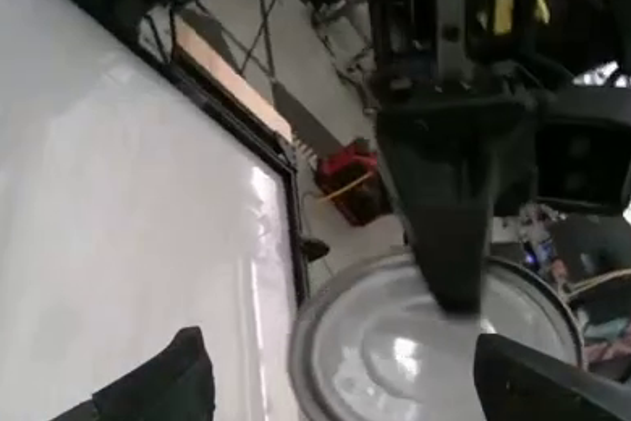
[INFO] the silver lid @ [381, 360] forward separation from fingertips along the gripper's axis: 4.1 centimeters
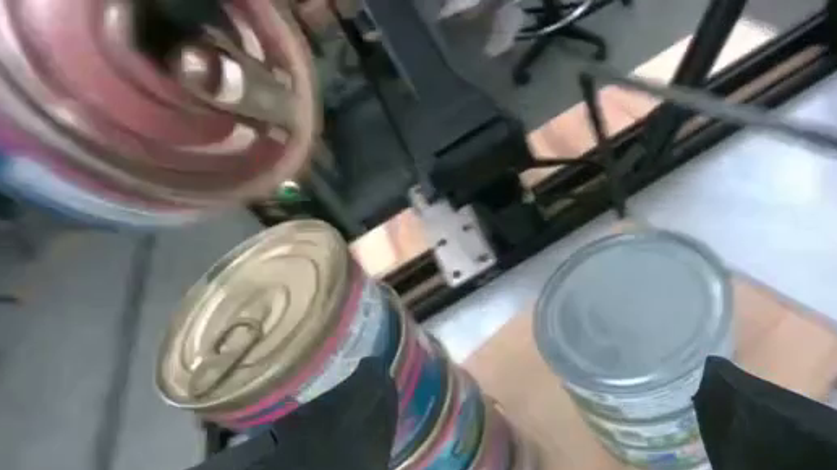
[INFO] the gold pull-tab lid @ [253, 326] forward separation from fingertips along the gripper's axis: 6.1 centimeters
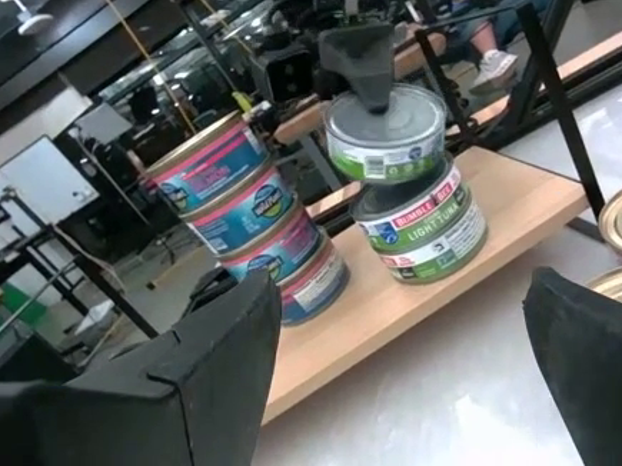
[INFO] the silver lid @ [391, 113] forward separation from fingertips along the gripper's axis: 23.5 centimeters
